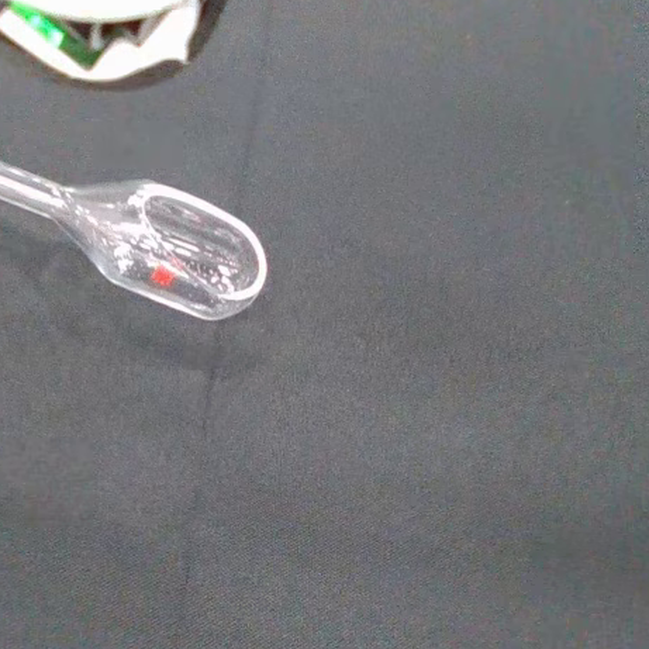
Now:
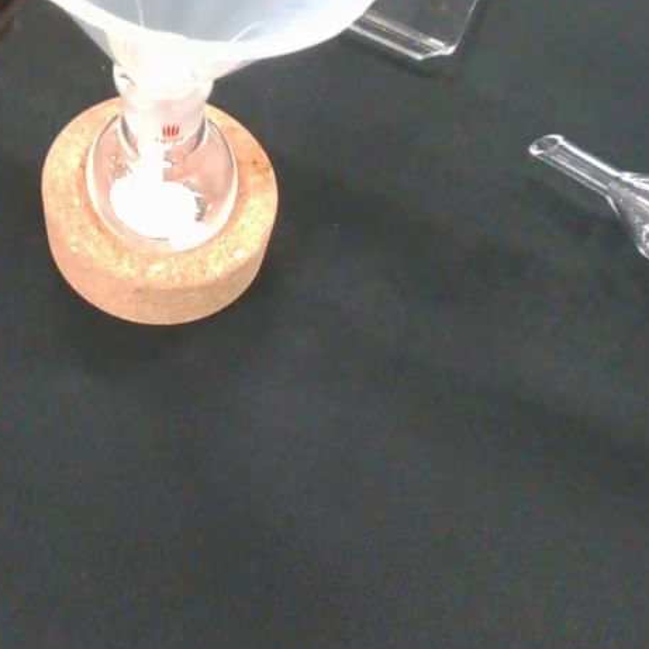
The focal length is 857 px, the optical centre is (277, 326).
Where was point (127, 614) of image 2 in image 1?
out of view
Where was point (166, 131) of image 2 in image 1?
out of view
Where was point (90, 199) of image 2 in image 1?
out of view
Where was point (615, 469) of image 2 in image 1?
[53, 555]
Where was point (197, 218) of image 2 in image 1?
out of view
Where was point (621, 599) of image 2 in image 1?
out of view
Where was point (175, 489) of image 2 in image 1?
out of view
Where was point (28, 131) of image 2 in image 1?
out of view
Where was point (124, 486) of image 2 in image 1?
out of view
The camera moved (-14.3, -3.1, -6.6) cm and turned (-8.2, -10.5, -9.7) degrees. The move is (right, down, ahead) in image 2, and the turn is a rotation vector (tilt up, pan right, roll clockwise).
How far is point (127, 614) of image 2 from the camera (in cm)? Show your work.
In image 1: out of view, so can't triangulate
Depth by eye ≈ 25.8 cm
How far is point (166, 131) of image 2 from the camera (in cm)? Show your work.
In image 1: out of view, so can't triangulate
Depth by eye ≈ 24.6 cm
